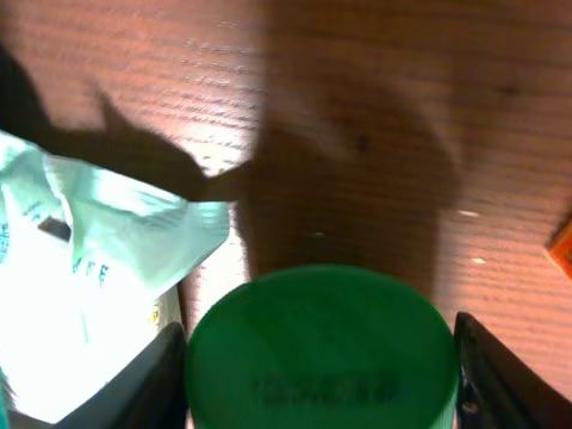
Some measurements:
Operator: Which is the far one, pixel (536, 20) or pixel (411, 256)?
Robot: pixel (411, 256)
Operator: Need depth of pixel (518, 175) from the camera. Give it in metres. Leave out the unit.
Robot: 0.102
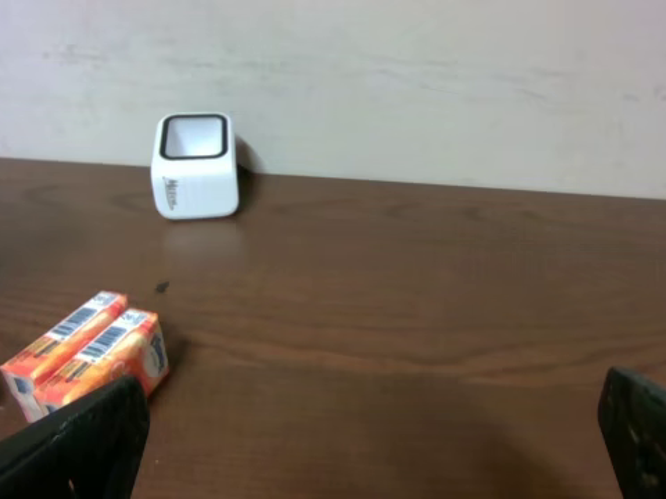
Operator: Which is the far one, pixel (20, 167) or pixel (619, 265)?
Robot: pixel (20, 167)
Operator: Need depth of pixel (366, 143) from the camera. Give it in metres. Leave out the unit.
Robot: 0.594
